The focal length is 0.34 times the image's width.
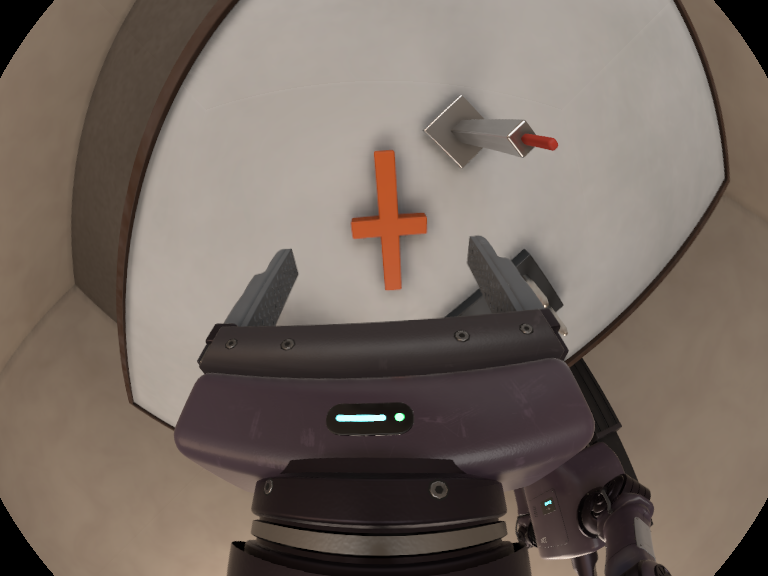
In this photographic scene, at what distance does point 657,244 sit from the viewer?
0.299 m

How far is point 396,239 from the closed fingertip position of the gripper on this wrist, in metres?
0.121

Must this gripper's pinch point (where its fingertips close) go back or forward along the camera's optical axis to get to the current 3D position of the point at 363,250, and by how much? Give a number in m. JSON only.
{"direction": "forward", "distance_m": 0.139}

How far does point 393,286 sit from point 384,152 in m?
0.153

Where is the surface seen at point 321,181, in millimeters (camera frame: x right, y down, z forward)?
(-65, -111, 254)

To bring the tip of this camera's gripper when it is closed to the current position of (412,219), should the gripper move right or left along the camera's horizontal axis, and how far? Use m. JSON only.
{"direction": "right", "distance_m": 0.032}

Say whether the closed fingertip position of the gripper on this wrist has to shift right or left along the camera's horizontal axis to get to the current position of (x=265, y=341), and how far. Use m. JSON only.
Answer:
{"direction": "left", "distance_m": 0.034}

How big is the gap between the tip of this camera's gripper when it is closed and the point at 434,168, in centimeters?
14.6

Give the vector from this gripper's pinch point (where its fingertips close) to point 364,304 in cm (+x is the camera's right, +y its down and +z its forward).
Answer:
(-2.3, 4.2, 18.3)

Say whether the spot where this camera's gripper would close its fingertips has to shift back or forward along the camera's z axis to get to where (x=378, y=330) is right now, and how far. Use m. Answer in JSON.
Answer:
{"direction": "back", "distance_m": 0.087}

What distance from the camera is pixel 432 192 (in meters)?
0.265

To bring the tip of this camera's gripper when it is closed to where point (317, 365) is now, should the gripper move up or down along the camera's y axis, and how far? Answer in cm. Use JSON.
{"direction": "down", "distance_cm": 4.1}

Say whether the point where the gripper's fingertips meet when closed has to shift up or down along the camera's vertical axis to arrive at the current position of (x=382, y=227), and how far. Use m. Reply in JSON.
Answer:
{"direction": "up", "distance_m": 0.042}

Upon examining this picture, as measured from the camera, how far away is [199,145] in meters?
0.215

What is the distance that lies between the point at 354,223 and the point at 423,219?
0.072 m

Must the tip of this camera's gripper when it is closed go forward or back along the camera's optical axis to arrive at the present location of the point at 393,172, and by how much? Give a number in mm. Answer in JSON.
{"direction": "forward", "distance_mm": 75}

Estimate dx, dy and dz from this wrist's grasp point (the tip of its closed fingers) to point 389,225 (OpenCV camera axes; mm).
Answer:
(8, -44, 106)

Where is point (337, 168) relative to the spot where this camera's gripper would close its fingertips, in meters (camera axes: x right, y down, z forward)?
(-0.045, -0.101, 0.085)

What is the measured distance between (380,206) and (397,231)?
33 millimetres

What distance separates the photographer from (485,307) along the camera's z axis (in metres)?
0.334
